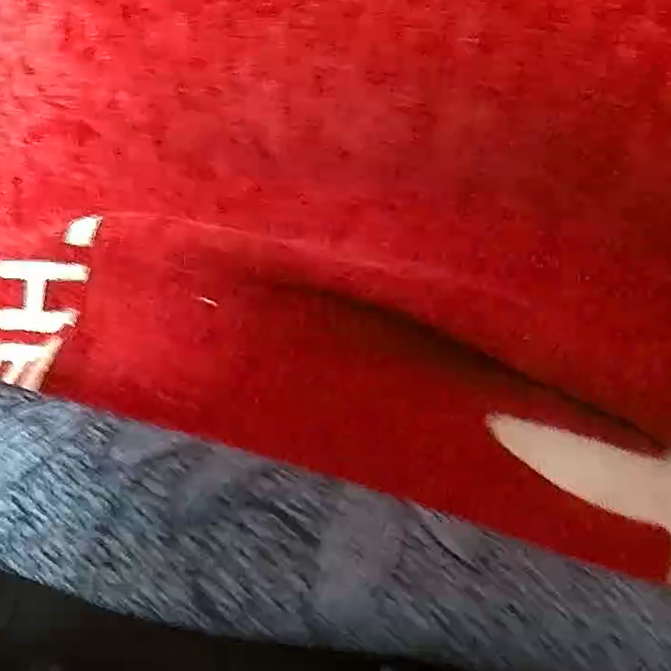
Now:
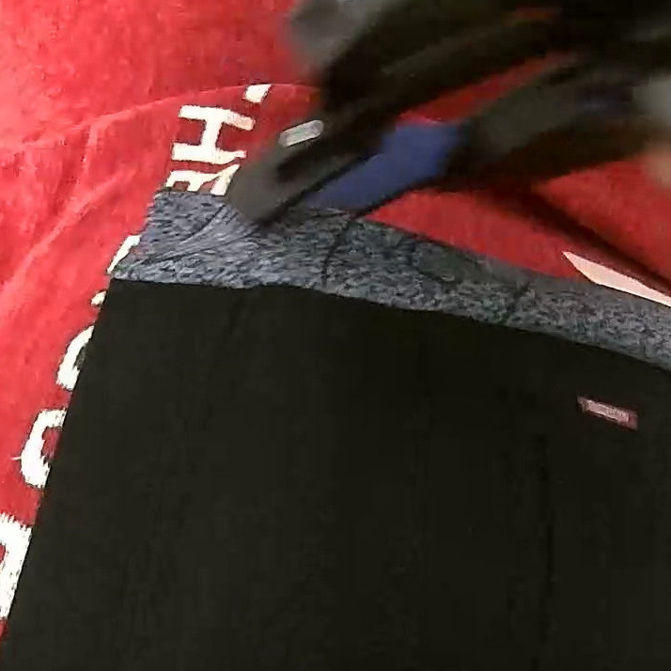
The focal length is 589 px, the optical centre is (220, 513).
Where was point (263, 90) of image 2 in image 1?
[93, 226]
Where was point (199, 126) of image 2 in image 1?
[21, 287]
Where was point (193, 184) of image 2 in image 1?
[15, 363]
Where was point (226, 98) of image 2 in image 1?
[48, 246]
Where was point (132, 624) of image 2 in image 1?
out of view
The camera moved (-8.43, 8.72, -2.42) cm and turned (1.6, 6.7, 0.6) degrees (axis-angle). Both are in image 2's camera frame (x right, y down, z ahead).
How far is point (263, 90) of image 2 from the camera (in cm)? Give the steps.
In image 1: (93, 226)
Lens distortion: too large to triangulate
Depth by eye: about 20.2 cm
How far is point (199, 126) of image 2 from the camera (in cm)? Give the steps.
In image 1: (21, 287)
Lens distortion: too large to triangulate
Depth by eye: about 20.6 cm
